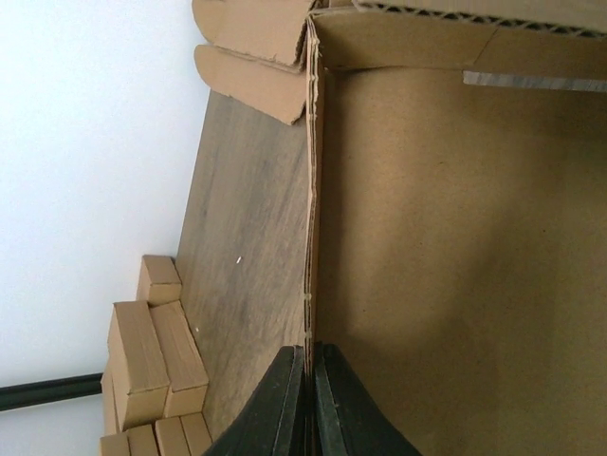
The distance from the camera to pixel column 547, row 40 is 10 cm.
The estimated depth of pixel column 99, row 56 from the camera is 51 cm.
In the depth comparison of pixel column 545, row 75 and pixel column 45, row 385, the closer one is pixel column 545, row 75.
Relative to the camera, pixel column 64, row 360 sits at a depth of 69 cm.
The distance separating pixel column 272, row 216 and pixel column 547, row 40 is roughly 31 cm.
